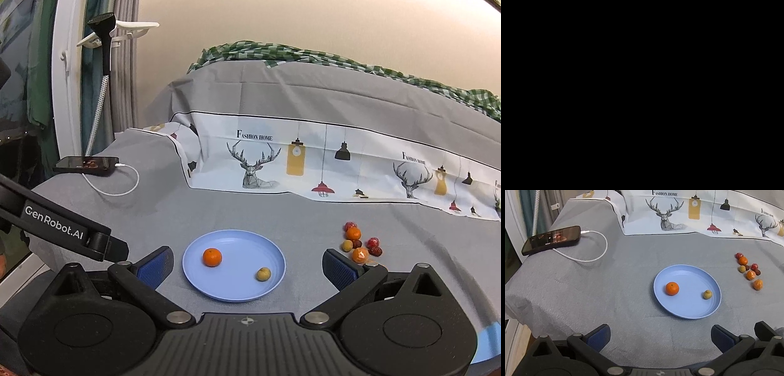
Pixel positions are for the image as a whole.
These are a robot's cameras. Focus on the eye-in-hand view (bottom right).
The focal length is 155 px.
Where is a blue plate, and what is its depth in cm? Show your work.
Pixel: (714, 282)
Edges: (656, 275), (717, 308)
Size in the image = √((717 - 656)² + (308 - 275)²) = 69 px
Actual size ≈ 19.9 cm
Distance = focal length · actual size / size in the image = 155 · 19.9 / 69 = 44.7 cm
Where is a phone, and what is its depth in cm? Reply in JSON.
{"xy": [551, 239], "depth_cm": 28.9}
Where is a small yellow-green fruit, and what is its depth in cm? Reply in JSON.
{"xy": [708, 294], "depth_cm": 42.9}
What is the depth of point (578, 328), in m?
0.240
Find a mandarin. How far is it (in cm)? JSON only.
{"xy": [672, 288], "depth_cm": 42.3}
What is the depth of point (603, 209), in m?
0.457
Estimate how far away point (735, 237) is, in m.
0.693
